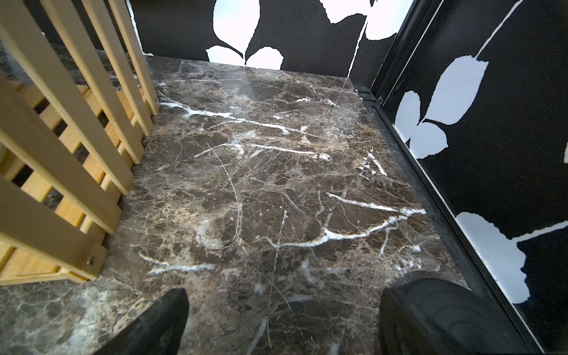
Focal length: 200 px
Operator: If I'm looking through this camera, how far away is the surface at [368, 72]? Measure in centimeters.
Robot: Approximately 42.0 cm.
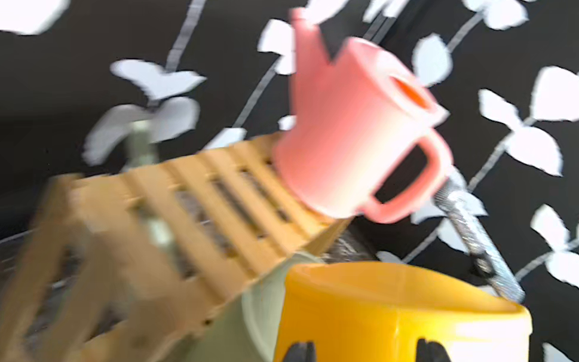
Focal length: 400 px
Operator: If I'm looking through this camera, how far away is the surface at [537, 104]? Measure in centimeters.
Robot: Approximately 65.8 cm.
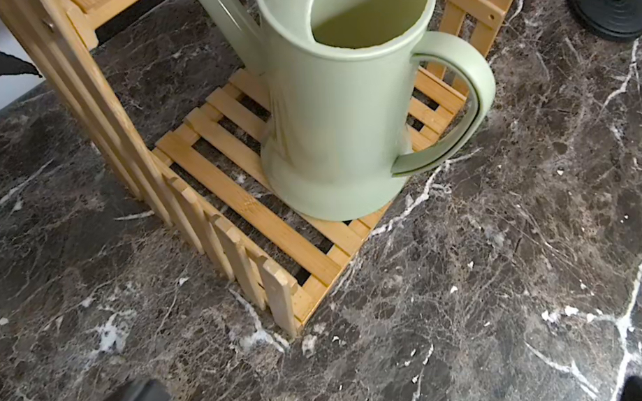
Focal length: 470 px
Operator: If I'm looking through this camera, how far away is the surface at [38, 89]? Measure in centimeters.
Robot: Approximately 51.8 cm.
